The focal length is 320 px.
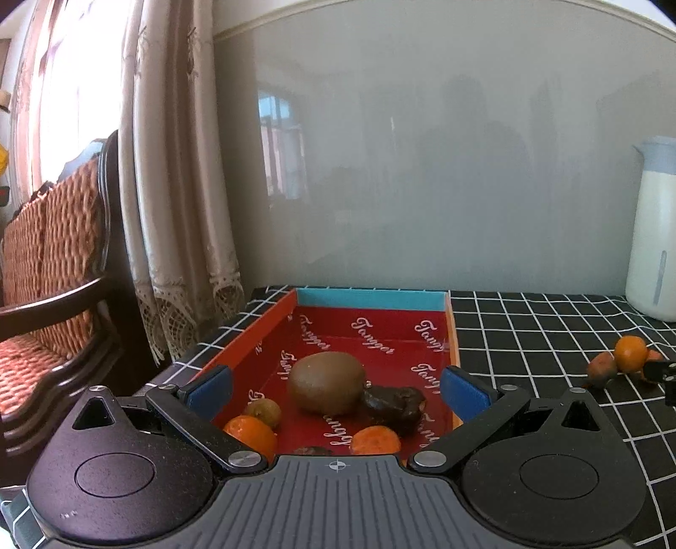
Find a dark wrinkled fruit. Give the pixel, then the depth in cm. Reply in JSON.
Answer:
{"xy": [392, 405], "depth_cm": 18.9}

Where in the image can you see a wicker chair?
(50,262)

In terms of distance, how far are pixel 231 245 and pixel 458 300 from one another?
15.44 inches

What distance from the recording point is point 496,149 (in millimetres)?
389

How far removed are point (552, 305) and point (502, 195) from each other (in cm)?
17.6

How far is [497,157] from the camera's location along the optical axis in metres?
0.393

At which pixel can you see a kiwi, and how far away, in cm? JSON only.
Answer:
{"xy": [326, 383], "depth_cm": 21.2}

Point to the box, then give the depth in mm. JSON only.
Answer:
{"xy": [372, 299], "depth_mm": 321}

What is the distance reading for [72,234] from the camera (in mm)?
546

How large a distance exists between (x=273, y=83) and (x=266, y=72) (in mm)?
30

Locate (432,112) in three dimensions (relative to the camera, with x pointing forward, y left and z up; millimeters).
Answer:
(403, -141, 270)

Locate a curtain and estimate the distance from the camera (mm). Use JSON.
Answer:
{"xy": [177, 178], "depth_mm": 480}

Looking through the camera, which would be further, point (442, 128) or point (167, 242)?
point (167, 242)

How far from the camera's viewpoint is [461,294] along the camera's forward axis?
43.6 cm

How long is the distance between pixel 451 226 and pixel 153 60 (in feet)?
1.907

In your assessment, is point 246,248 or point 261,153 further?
point 246,248

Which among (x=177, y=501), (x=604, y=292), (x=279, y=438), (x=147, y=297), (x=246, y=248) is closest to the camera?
(x=177, y=501)

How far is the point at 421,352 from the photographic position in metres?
0.299

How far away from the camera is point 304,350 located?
12.70 inches

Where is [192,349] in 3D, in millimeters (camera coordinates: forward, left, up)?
(336, 170, -67)

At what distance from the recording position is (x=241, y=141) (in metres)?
0.517

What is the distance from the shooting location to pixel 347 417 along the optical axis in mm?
222
